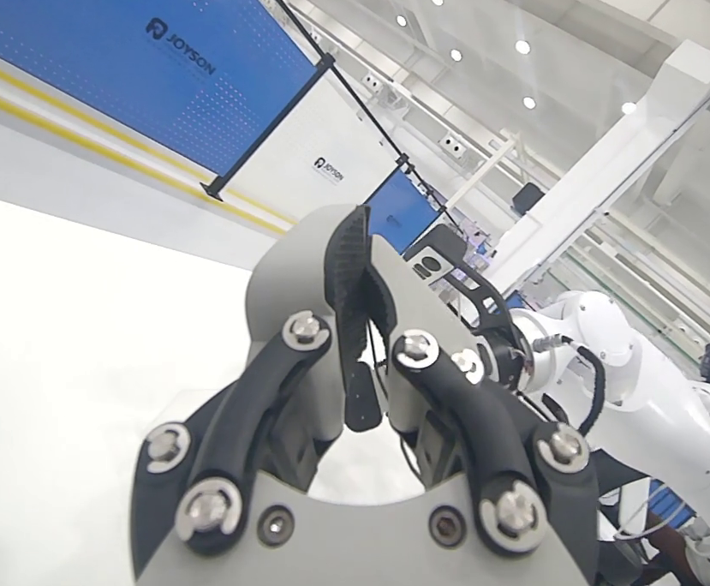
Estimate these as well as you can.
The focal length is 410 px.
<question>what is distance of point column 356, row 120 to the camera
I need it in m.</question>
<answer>About 2.884 m from the camera.</answer>
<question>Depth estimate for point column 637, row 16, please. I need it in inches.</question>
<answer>Somewhere near 126.8 in.</answer>
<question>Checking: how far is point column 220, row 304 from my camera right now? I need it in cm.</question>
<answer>The depth is 48.9 cm.</answer>
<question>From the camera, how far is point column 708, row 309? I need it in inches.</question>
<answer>Roughly 184.8 in from the viewpoint.</answer>
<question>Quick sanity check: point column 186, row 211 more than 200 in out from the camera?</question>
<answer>No.</answer>
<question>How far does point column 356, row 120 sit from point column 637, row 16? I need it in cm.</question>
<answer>My estimate is 280.4 cm.</answer>
